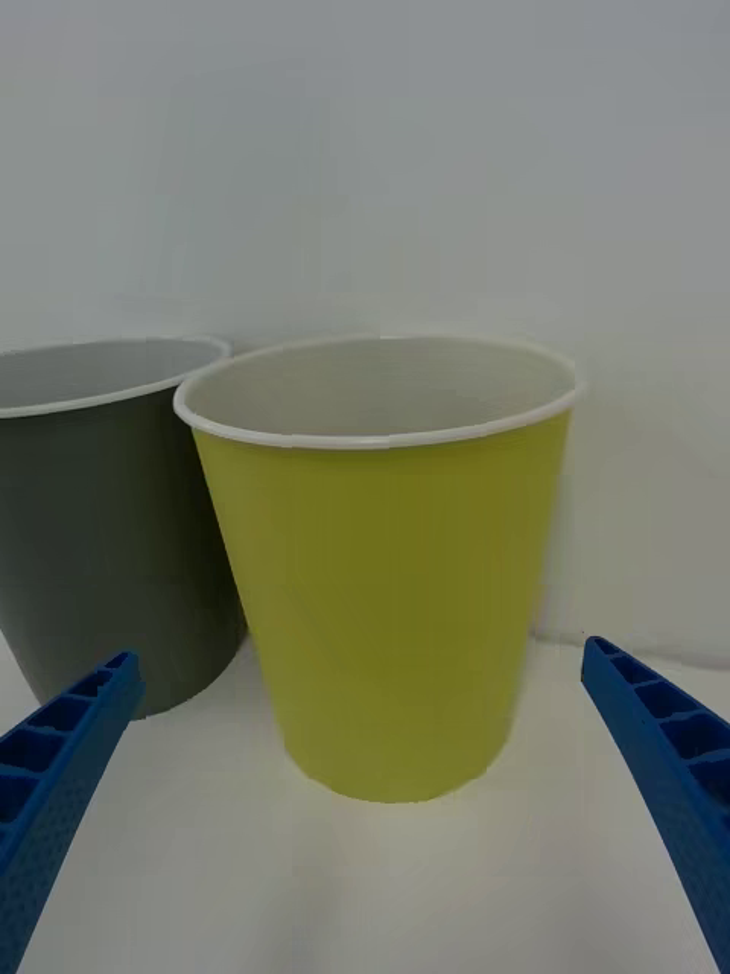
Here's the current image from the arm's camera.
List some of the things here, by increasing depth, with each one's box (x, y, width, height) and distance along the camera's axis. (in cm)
- yellow-green paper cup: [175, 336, 401, 466]; 23.8 cm
- dark gray paper cup: [0, 338, 243, 377]; 34.3 cm

